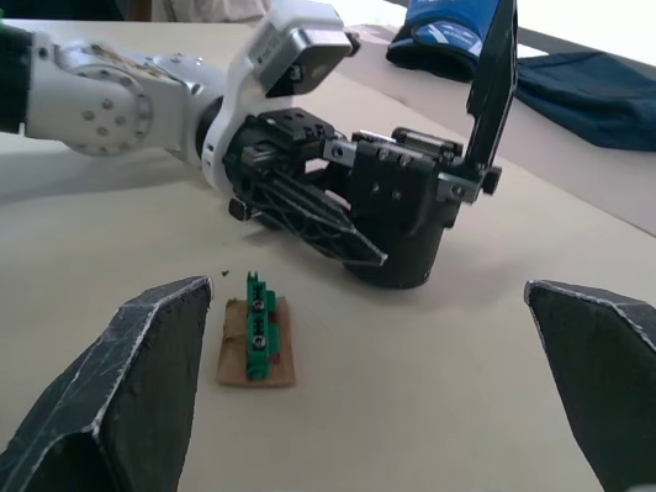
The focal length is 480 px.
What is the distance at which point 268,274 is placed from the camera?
0.250 meters

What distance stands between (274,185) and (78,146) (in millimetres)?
128

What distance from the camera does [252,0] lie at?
90.7 cm

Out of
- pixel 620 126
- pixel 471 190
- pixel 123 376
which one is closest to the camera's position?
pixel 123 376

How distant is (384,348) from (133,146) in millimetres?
194

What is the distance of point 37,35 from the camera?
25.5 cm

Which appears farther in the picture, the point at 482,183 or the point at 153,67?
the point at 153,67

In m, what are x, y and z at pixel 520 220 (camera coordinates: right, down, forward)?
(0.134, -0.018, 0.328)

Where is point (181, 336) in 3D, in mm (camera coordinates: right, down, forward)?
(-26, 16, 85)

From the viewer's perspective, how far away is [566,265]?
0.288 metres

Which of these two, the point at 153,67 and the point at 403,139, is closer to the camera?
the point at 403,139

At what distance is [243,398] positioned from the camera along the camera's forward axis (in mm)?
184

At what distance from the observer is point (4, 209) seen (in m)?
0.269

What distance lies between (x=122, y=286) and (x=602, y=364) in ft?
0.679

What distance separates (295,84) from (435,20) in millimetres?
504

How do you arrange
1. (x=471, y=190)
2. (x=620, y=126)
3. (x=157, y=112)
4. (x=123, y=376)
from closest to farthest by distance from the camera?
(x=123, y=376)
(x=471, y=190)
(x=157, y=112)
(x=620, y=126)

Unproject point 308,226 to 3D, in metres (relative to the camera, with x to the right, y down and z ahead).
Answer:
(-0.009, -0.010, 0.238)

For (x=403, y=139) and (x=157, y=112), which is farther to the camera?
(x=157, y=112)

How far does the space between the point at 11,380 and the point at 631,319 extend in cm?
19.7

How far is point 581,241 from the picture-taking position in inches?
12.34

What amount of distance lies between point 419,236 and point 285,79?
0.106 m

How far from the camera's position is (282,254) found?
267 millimetres

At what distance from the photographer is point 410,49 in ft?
2.079
